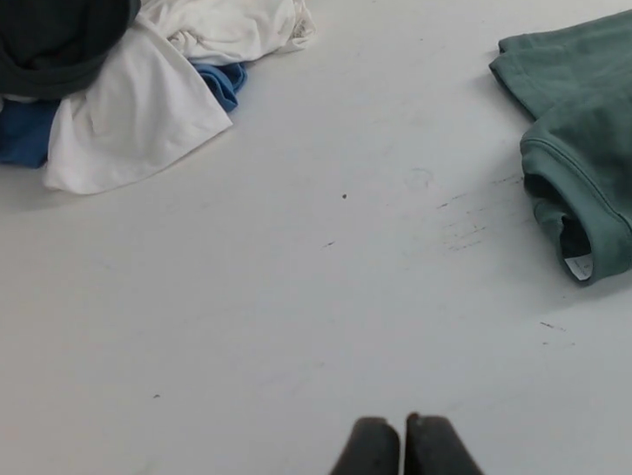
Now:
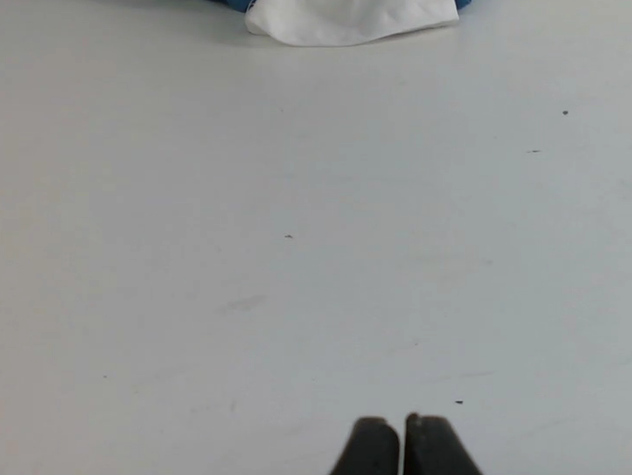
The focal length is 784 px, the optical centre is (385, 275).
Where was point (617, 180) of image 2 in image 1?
[398, 253]
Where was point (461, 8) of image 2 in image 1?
[231, 112]
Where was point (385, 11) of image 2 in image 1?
[166, 139]
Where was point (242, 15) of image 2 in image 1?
[38, 173]
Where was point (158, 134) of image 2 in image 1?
[7, 329]
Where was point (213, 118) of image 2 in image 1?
[50, 296]
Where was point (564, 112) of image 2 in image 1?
[343, 196]
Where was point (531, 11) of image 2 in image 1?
[291, 93]
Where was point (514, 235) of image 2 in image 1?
[332, 333]
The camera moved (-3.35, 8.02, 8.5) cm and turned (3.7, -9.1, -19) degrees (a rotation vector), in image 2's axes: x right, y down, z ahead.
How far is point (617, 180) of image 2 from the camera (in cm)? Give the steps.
Same point in image 1: (398, 253)
Lens distortion: small
Without the rotation = (398, 253) rotated by (-3.7, 9.1, 19) degrees = (520, 329)
Disparity in y = 329 - 180 = 149 px
Pixels from centre = 329 - 275 = 54 px
Depth = (focal length · move down - pixels from centre · move ahead) / disparity = (784 · 8.02 - 54 · 8.5) / 149 = (6287.68 - 459) / 149 = 5828.68 / 149 = 39.1 cm
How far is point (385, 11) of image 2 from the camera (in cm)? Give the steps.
Same point in image 1: (166, 139)
Lens distortion: small
Without the rotation = (166, 139) rotated by (-3.7, 9.1, 19) degrees = (340, 151)
Disparity in y = 151 - 11 = 140 px
Pixels from centre = 151 - 275 = -124 px
Depth = (focal length · move down - pixels from centre · move ahead) / disparity = (784 · 8.02 - (-124) · 8.5) / 140 = (6287.68 - (-1054)) / 140 = 7341.68 / 140 = 52.4 cm
